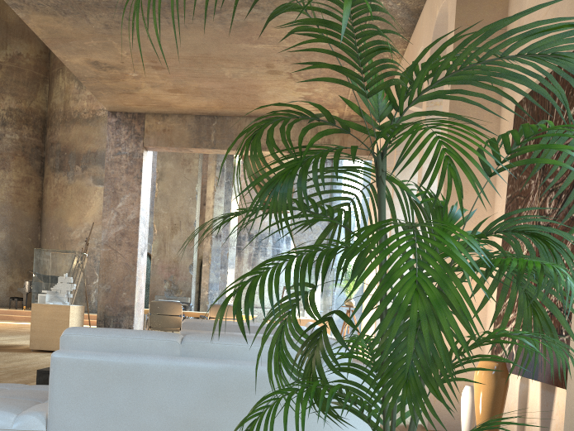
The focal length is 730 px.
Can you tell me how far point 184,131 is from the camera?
1183cm

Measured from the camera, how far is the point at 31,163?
88.0ft

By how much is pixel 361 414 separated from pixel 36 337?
30.9ft

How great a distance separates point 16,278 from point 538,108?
2437 centimetres

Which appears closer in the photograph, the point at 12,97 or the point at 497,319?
the point at 497,319

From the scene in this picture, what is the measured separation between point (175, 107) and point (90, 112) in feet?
50.1

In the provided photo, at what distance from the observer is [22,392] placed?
10.9ft

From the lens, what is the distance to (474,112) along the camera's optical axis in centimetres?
573

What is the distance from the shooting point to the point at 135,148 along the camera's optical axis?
38.8ft

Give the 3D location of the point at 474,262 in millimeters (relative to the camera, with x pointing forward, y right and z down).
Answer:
(1595, 403, 103)

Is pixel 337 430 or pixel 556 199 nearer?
pixel 337 430

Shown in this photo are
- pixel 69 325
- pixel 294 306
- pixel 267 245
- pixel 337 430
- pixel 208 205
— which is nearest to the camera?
pixel 294 306

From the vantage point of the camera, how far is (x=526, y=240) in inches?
71.2

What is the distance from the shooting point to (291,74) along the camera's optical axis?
9.69 meters

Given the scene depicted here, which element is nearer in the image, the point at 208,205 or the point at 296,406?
the point at 296,406

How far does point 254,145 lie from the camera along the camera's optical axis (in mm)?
2173

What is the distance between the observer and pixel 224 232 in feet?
64.5

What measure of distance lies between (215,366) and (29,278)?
25366 mm

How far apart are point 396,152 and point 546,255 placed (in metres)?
7.13

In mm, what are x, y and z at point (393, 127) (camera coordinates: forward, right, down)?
(1950, 272, -220)

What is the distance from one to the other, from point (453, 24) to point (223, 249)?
14225mm

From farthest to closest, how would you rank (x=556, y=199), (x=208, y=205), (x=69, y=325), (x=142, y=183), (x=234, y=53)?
(x=208, y=205) > (x=142, y=183) > (x=69, y=325) > (x=234, y=53) > (x=556, y=199)

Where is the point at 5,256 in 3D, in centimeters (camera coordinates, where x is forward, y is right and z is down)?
(2575, -1016, 144)
